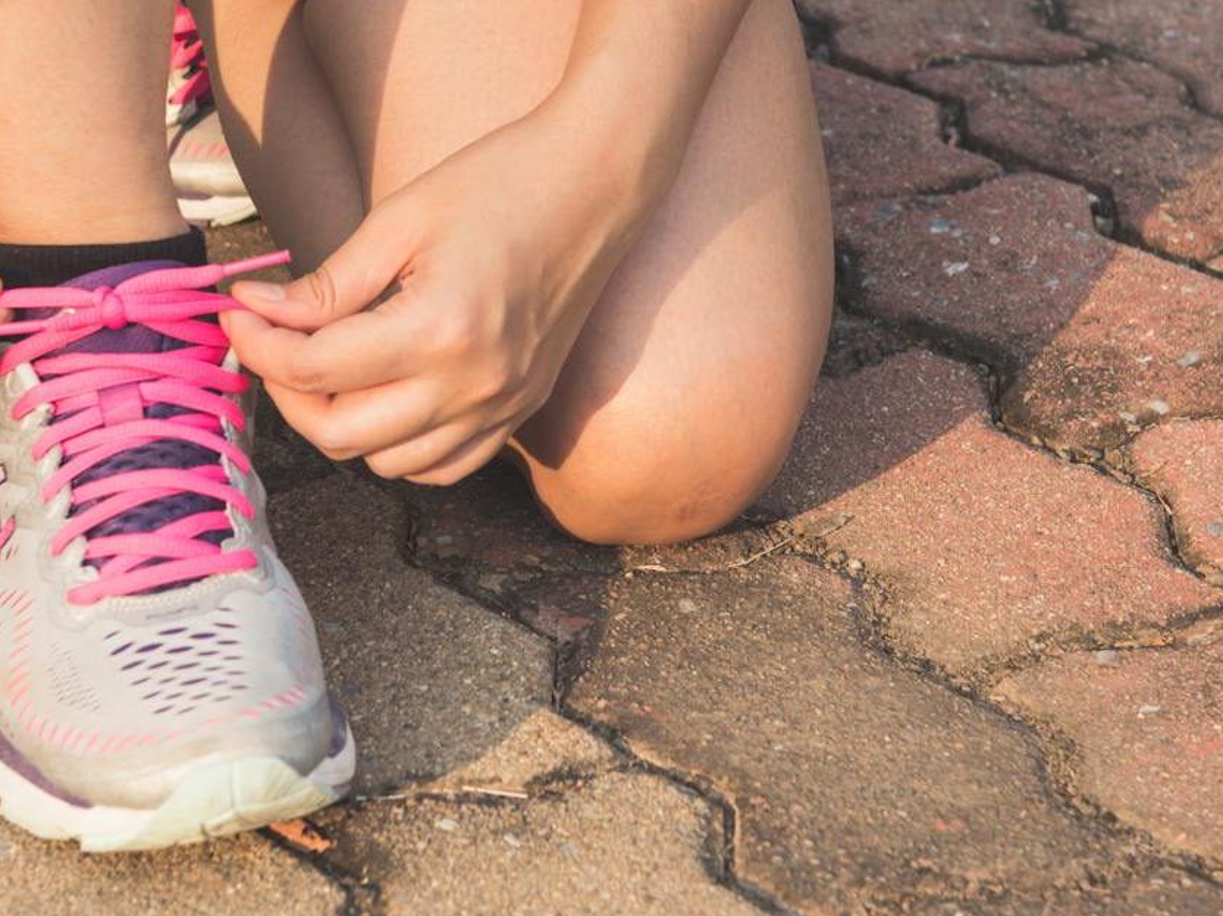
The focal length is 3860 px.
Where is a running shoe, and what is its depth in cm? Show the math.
Pixel: (129, 579)
Endpoints: (90, 273), (169, 844)
Span in pixels = √((169 - 90)² + (844 - 273)²) = 576 px
Physical span ≈ 16.0 cm
Depth = focal length × physical span / span in pixels = 3860 × 16.0 / 576 = 107.2 cm
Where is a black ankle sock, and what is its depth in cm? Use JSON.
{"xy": [78, 257], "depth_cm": 109.2}
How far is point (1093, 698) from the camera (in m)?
1.129
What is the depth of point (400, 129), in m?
1.215
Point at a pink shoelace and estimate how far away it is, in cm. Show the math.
Pixel: (126, 423)
Endpoints: (119, 284), (162, 584)
Span in pixels = √((162 - 119)² + (584 - 284)²) = 303 px
Physical span ≈ 8.5 cm
Depth = focal length × physical span / span in pixels = 3860 × 8.5 / 303 = 108.3 cm
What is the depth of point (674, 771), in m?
1.092
